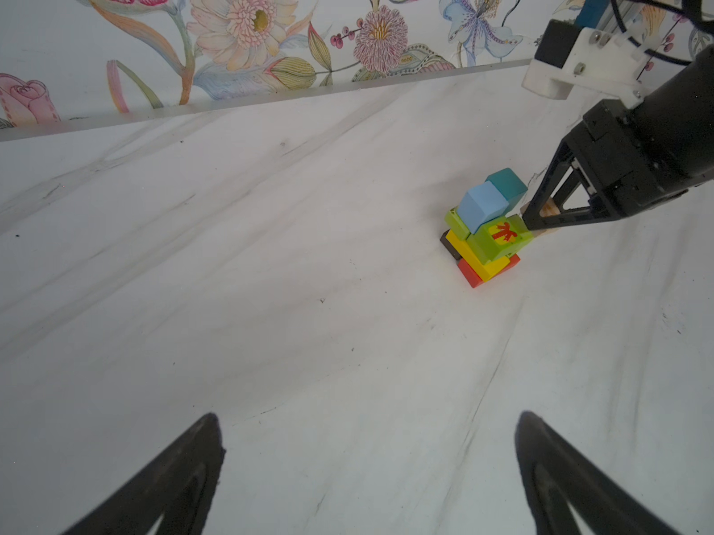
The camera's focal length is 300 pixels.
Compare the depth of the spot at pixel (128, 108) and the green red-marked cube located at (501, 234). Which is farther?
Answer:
spot at pixel (128, 108)
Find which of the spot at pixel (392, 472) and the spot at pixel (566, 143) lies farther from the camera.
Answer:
spot at pixel (392, 472)
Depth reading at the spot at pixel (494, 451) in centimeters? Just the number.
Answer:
24.8
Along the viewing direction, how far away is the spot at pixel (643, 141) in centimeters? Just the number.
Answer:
17.6
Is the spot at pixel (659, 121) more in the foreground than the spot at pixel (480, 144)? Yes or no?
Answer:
yes
